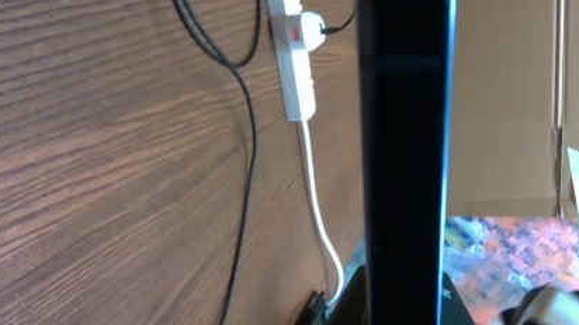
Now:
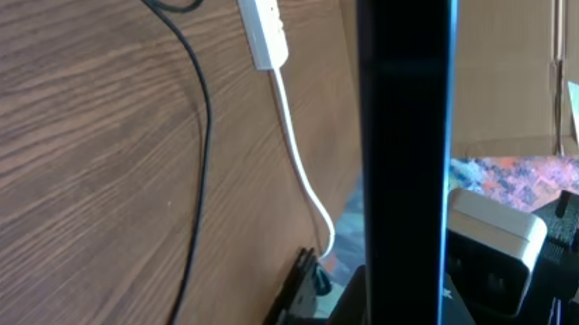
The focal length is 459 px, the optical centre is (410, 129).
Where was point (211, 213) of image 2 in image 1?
[241, 245]
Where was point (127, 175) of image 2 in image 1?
[181, 201]
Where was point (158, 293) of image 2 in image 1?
[193, 312]
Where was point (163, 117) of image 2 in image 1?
[213, 155]
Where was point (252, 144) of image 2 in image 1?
[279, 186]
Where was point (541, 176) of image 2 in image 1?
[542, 237]
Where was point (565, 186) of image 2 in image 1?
[565, 248]
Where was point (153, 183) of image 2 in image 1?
[200, 211]
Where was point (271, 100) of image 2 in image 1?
[297, 149]
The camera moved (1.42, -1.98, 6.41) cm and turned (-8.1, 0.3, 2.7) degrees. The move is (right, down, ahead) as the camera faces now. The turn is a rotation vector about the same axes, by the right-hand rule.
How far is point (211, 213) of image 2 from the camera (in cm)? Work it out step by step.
Same point in image 1: (241, 245)
Lens distortion: small
With the camera's turn undone = (241, 245) rotated by (8.1, -0.3, -2.7) degrees = (247, 186)
Parallax in x = 247 - 211 = 36 px
Pixels from centre = 247 - 410 = -163 px
Depth = (focal length · move right - pixels from centre · move ahead) / parallax = (459 · 1.42 - (-163) · 6.41) / 36 = (651.78 - (-1044.83)) / 36 = 1696.61 / 36 = 47.1 cm
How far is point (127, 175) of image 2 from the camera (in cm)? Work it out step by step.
Same point in image 1: (181, 201)
Lens distortion: small
With the camera's turn undone = (181, 201) rotated by (8.1, -0.3, -2.7) degrees = (183, 146)
Parallax in x = 183 - 127 = 56 px
Pixels from centre = 183 - 410 = -227 px
Depth = (focal length · move right - pixels from centre · move ahead) / parallax = (459 · 1.42 - (-227) · 6.41) / 56 = (651.78 - (-1455.07)) / 56 = 2106.85 / 56 = 37.6 cm
